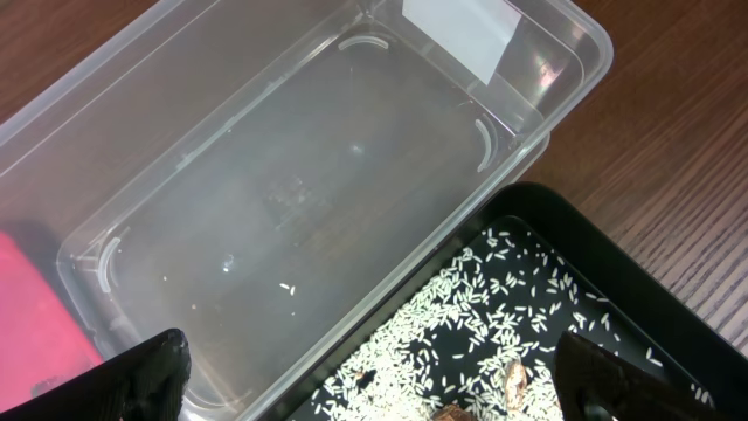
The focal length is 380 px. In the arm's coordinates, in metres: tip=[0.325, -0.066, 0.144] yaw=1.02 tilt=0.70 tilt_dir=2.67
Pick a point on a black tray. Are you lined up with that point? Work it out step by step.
Black tray: at (699, 357)
Spot straight below the gripper: (387, 329)
Gap right in the image ~ 0.170 m
Gap up in the image ~ -0.014 m
Image right, in the arm's axes = (cos(yaw), sin(yaw)) = (cos(1.02), sin(1.02)) = (0.523, 0.852)
Image up, in the arm's axes = (-sin(yaw), cos(yaw)) = (-0.852, 0.523)
Move = gap right * image right + gap up * image up = 0.170 * (0.523, 0.852) + (-0.014) * (-0.852, 0.523) = (0.101, 0.138) m
Goal = tip + move = (0.325, -0.066) + (0.101, 0.138) = (0.426, 0.072) m
Length of the move = sqrt(0.101**2 + 0.138**2) = 0.171 m
Lined up (within 0.02 m)? 0.171 >= 0.02, so no
